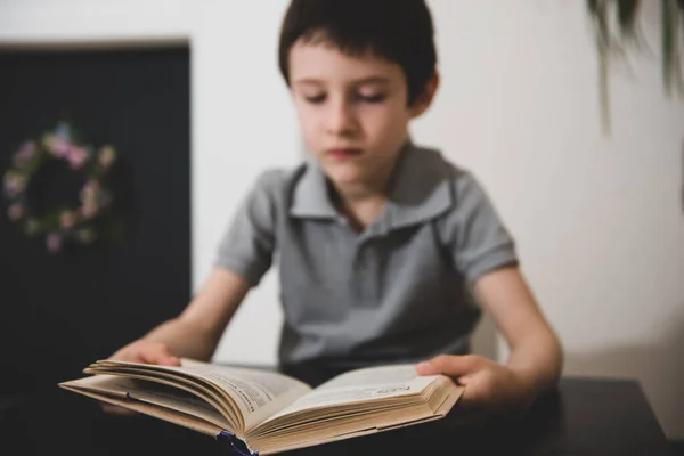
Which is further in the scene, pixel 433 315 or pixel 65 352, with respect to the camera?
pixel 65 352

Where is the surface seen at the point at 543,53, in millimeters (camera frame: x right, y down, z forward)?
(473, -411, 1385)

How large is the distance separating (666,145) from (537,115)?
295mm

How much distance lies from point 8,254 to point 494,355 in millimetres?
1771

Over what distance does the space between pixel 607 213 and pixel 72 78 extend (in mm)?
1787

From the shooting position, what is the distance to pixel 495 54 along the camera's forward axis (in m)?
1.40

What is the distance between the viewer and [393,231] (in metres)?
0.92

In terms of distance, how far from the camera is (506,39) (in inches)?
55.1

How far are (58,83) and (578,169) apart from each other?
175cm

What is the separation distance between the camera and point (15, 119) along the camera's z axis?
7.00 ft

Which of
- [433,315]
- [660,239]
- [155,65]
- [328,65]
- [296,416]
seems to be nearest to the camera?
[296,416]

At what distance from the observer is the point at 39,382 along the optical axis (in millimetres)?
2082

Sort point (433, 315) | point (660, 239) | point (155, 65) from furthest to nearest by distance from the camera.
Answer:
point (155, 65) > point (660, 239) > point (433, 315)

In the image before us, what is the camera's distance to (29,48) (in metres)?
1.99

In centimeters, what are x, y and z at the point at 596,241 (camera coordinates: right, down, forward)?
(60, 3, 139)

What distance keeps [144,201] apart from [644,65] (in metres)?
1.55

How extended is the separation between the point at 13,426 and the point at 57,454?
0.39 ft

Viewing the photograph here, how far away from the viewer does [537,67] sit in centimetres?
139

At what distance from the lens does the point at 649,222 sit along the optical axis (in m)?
1.36

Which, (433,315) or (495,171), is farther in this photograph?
(495,171)

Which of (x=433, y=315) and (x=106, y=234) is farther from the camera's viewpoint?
(x=106, y=234)

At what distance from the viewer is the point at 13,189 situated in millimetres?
2090

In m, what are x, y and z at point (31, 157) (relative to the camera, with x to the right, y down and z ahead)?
(-1.09, -0.25, 2.07)
